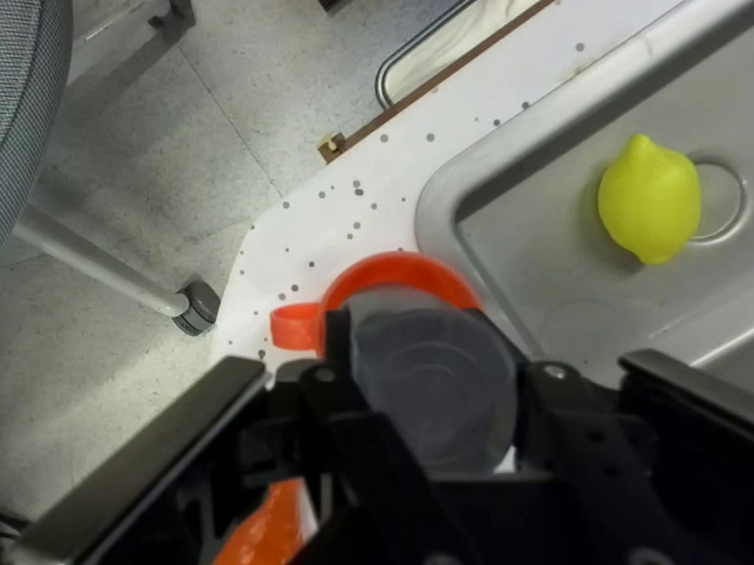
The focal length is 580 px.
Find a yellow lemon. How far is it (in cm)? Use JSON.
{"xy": [650, 187], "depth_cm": 24.2}
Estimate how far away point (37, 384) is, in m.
0.835
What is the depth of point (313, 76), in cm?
75.0
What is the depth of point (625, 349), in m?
0.279
